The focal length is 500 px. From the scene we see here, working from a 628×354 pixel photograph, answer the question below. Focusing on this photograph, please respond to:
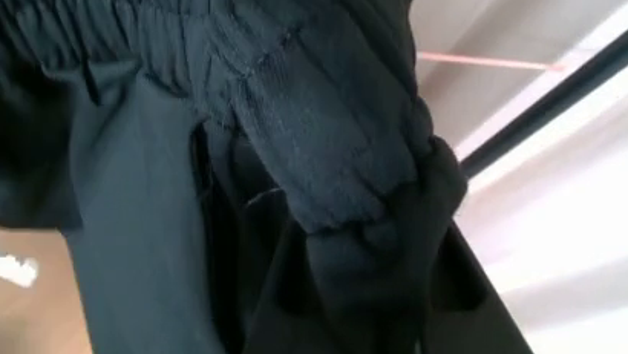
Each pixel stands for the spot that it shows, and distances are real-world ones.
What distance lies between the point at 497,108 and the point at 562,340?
1.767 ft

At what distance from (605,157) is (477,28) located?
25.0 centimetres

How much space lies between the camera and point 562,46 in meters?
0.60

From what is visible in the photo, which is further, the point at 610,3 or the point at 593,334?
the point at 593,334

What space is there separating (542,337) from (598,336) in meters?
0.12

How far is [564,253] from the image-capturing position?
2.693ft

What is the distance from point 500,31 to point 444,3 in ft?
0.29

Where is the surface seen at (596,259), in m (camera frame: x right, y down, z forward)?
(0.458, 0.134, 0.789)

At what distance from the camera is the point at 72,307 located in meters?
1.10

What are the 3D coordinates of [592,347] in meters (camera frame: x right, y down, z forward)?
(0.527, 0.322, 0.921)

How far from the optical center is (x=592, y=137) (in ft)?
2.18

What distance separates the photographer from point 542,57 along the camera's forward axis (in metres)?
0.63

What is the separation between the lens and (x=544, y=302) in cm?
93.1

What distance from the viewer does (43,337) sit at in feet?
3.43

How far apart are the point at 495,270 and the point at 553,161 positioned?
304 mm

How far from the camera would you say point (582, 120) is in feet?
2.18

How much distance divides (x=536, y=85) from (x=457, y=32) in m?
0.13

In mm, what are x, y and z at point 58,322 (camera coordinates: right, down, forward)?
(-550, 314, 1071)

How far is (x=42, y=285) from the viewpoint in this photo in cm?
109.3

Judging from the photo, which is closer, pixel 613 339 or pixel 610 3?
pixel 610 3
